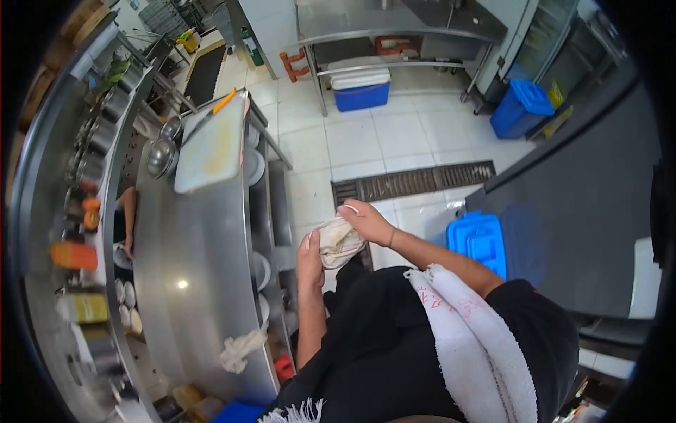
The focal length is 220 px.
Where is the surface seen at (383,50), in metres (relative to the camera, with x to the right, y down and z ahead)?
(0.402, -1.408, 1.446)

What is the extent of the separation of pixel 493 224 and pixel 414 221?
63.4 cm

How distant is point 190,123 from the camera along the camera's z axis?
0.778 metres

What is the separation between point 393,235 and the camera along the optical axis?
17.65 inches

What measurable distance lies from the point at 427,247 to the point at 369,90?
4.560 feet

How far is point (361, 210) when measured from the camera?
483 millimetres

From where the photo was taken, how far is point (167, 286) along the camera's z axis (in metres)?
0.688

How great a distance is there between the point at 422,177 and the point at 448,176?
22.7cm

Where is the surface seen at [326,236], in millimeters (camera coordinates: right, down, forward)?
(-24, 53, 508)

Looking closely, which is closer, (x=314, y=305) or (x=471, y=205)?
(x=314, y=305)

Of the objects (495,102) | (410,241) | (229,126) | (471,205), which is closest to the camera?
(410,241)

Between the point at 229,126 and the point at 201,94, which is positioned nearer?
the point at 229,126

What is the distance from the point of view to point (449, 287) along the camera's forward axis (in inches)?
8.72

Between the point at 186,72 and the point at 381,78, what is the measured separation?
2.937m

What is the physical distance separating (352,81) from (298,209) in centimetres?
99.1

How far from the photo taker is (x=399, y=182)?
60.94 inches

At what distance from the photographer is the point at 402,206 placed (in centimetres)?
148.9

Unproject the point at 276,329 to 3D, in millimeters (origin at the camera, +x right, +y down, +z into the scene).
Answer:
(-288, 555, 904)

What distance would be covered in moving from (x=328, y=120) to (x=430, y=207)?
1069 millimetres

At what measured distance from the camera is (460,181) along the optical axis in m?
1.487

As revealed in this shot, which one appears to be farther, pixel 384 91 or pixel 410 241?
pixel 384 91

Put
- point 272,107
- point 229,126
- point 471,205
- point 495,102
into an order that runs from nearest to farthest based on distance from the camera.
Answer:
point 229,126 < point 471,205 < point 495,102 < point 272,107

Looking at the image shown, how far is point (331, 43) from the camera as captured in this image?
1.438 metres
